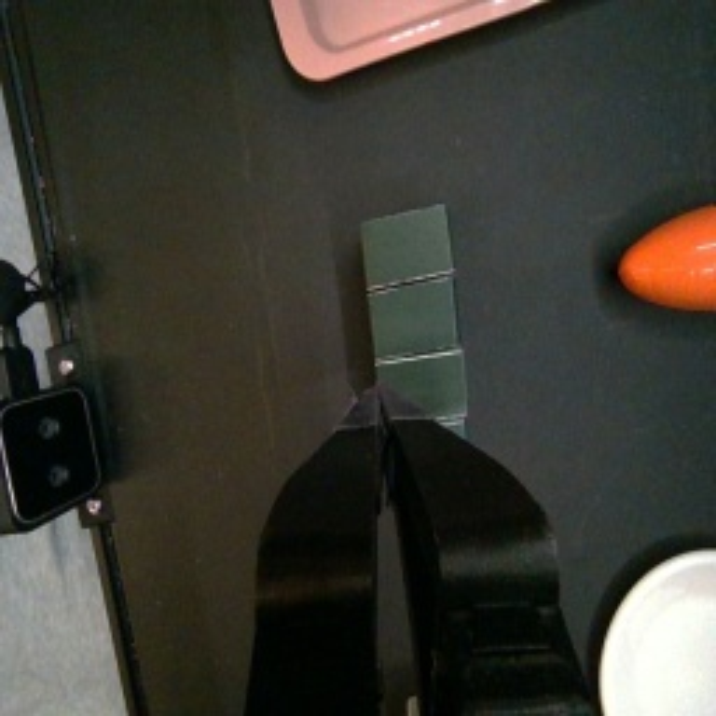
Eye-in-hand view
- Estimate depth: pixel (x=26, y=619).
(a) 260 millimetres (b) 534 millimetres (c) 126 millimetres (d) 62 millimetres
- (a) 260 millimetres
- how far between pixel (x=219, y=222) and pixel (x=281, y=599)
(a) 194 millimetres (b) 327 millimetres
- (a) 194 millimetres
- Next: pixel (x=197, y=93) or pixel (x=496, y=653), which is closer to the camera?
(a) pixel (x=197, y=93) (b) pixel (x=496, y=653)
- (b) pixel (x=496, y=653)
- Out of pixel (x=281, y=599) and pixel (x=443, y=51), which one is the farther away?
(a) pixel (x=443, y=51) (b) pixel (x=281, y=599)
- (a) pixel (x=443, y=51)
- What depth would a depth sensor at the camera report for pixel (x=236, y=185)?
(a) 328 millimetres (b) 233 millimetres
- (b) 233 millimetres
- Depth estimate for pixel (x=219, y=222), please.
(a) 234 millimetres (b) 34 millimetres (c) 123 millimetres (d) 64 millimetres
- (a) 234 millimetres
